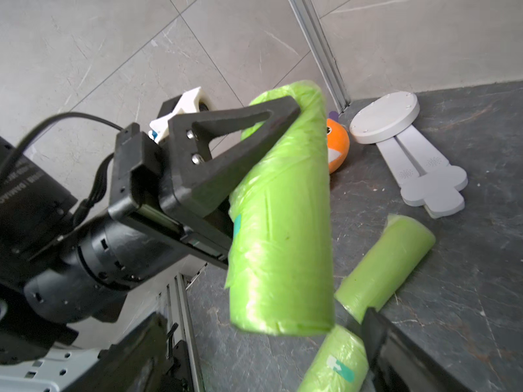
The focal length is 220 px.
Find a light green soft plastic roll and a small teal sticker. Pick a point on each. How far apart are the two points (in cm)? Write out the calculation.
Light green soft plastic roll: pixel (279, 278), depth ≈ 9.1 cm
Small teal sticker: pixel (334, 364), depth ≈ 23.3 cm
Offset in the image plane ≈ 14.9 cm
Depth offset = 23.3 − 9.1 = 14.2 cm
Straight-line distance = √(offset in the image plane² + depth offset²) = √(14.9² + 14.2²) = 20.6 cm
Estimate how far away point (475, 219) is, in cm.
27.8
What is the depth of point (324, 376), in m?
0.232
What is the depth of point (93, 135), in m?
0.478
